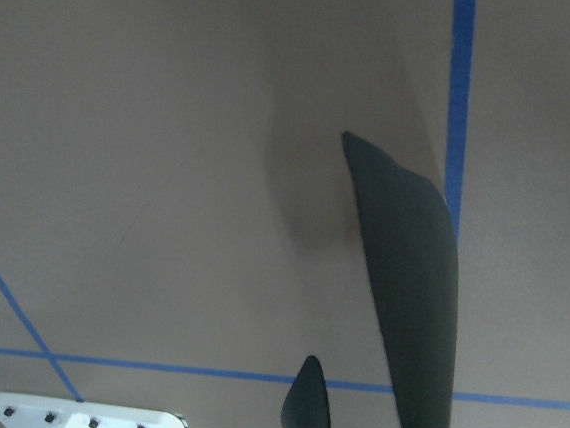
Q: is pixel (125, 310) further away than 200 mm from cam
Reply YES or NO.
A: YES
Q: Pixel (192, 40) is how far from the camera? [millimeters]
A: 254 mm
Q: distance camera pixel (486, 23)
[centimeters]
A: 22.0 cm
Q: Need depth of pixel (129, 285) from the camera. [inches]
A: 15.4 in
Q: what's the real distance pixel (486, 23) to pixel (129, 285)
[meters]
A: 0.322 m
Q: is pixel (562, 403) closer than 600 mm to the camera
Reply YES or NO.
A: YES
